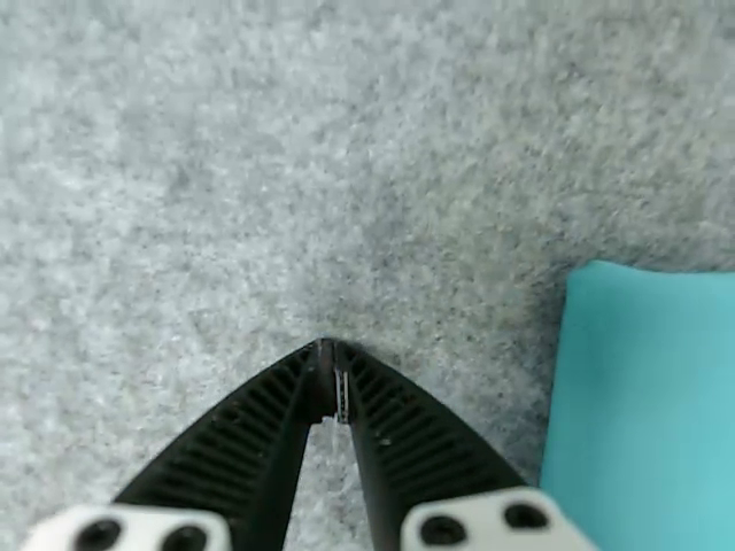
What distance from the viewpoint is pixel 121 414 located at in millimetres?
128

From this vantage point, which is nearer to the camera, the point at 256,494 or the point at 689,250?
the point at 256,494

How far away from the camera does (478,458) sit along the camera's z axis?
0.288ft

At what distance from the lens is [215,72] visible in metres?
0.104

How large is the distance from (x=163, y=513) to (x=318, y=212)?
6.4cm

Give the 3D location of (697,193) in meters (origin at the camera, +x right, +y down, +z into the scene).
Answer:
(0.074, -0.016, 0.113)

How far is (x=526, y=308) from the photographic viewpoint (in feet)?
0.397

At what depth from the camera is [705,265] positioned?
4.67 inches

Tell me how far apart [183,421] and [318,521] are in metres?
0.045

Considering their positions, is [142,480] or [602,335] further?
[602,335]

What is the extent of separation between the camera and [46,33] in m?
0.101

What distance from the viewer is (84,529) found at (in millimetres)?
72

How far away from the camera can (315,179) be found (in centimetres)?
11.1

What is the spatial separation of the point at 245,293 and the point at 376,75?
55 mm

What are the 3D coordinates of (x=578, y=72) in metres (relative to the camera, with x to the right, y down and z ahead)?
(0.045, -0.039, 0.105)

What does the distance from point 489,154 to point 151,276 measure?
0.078 meters

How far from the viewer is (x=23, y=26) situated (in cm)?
10.1

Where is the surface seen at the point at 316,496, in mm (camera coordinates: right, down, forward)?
(-10, 59, 137)

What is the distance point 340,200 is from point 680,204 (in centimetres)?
7.4

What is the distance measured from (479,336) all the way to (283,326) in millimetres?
46

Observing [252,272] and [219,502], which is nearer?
[219,502]
